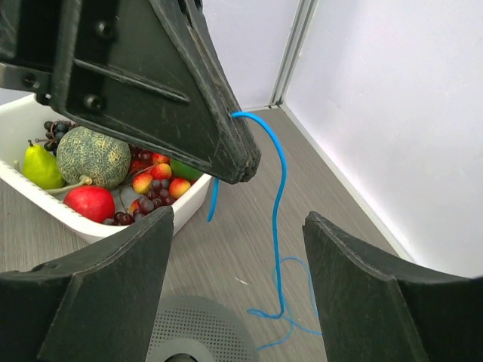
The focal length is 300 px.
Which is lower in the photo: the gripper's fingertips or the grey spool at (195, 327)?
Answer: the grey spool at (195, 327)
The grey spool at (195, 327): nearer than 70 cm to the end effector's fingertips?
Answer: yes
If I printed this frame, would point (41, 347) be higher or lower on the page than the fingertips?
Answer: lower
